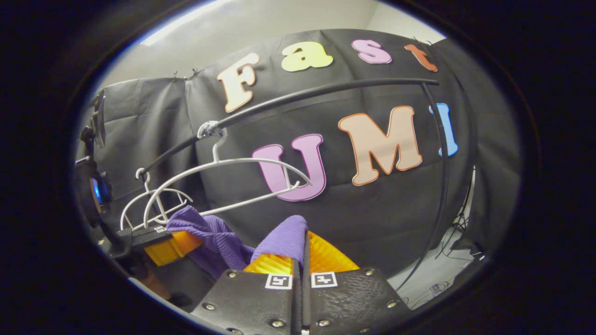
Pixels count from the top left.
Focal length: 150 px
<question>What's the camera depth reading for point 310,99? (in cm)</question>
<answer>53 centimetres</answer>
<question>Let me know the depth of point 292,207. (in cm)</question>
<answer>63 centimetres</answer>
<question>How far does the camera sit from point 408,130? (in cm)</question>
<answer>47 centimetres</answer>
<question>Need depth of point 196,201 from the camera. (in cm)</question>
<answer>57 centimetres</answer>
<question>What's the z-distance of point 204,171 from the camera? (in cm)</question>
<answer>63 centimetres</answer>
